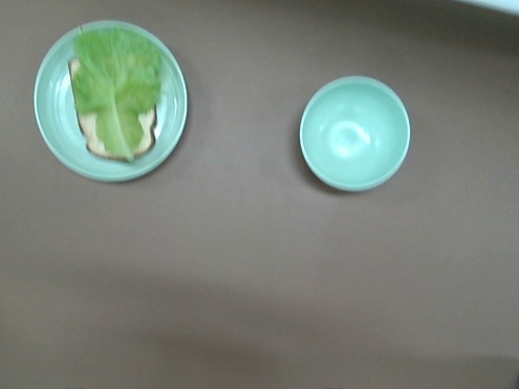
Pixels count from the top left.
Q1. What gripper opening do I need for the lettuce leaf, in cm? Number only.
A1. 11.2

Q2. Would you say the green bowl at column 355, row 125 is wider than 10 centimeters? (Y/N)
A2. Y

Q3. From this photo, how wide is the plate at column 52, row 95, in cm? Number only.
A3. 20.0

